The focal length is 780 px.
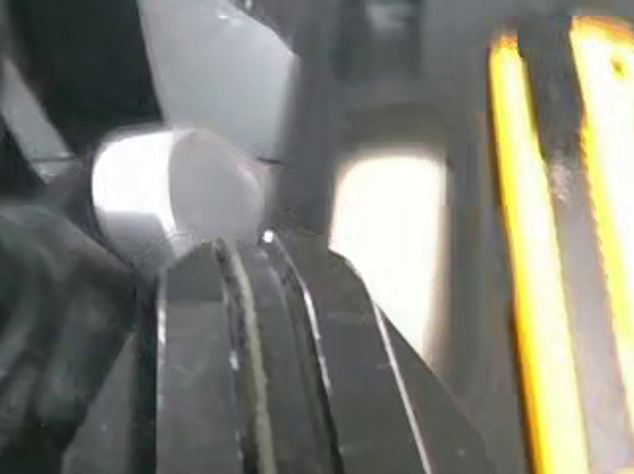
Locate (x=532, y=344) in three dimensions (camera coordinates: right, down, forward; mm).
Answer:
(42, 21, 164)

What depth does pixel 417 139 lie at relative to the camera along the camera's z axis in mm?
209

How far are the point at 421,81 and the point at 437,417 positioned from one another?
0.163m

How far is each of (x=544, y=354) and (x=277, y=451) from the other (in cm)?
11.1

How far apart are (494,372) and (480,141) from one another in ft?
0.210

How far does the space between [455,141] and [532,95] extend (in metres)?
0.022

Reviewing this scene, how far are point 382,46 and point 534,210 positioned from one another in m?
0.075

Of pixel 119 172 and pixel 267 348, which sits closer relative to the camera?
pixel 267 348

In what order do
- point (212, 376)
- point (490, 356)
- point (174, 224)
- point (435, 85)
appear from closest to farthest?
point (212, 376) → point (490, 356) → point (435, 85) → point (174, 224)

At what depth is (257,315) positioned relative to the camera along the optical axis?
73 mm

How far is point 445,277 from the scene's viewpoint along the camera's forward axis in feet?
0.601

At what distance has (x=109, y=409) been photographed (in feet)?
0.217

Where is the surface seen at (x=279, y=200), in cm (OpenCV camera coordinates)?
(-1.0, -0.9, 18.9)

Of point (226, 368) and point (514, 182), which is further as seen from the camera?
point (514, 182)

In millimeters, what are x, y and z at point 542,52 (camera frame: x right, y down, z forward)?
(59, -49, 212)

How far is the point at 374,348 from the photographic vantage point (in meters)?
0.072

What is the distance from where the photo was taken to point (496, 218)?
0.189 m

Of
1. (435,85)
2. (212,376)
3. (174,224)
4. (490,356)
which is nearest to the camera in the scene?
(212,376)

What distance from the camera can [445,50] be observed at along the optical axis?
22.4cm

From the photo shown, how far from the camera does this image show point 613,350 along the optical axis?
161mm

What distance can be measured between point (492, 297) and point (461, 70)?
0.238ft

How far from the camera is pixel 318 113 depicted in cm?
20.5
